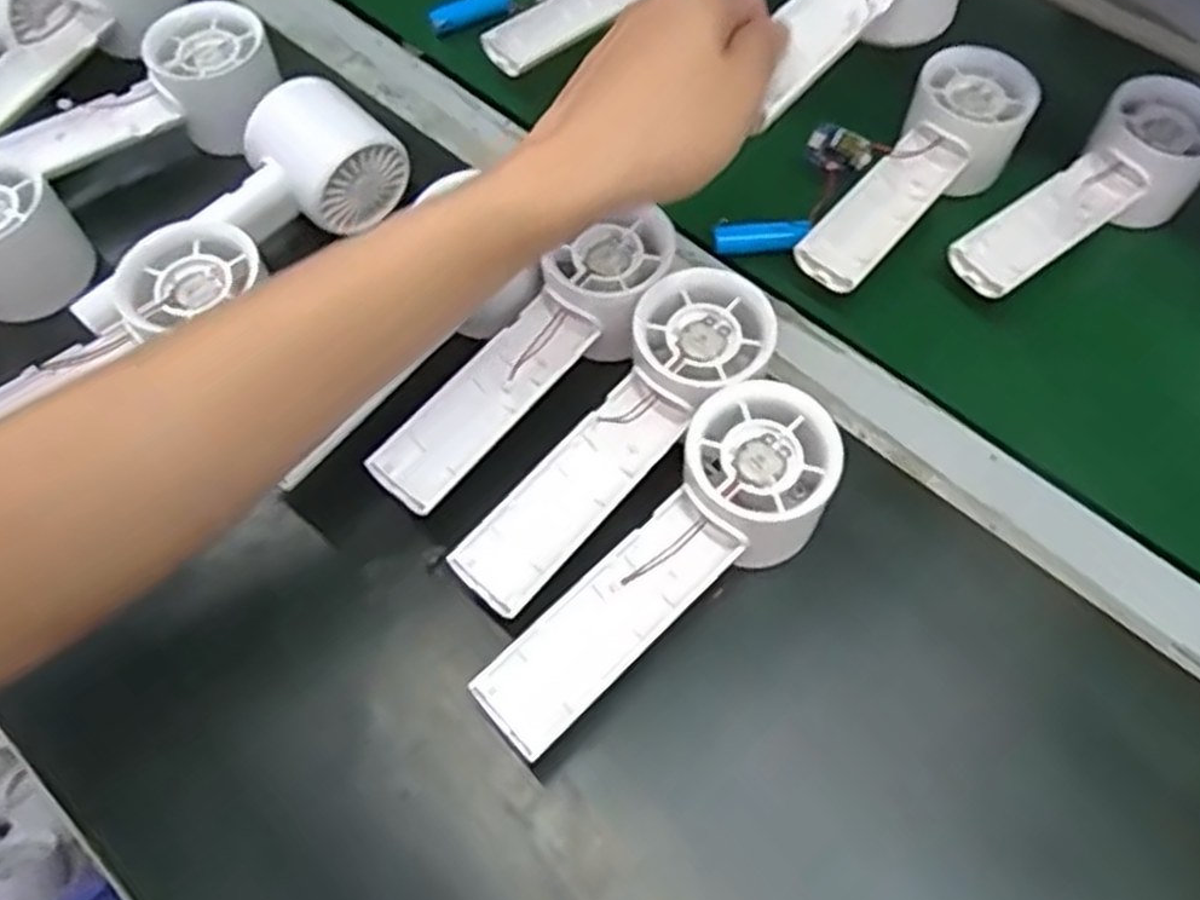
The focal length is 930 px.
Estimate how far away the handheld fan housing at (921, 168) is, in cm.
46.5
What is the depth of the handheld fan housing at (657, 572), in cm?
35.4
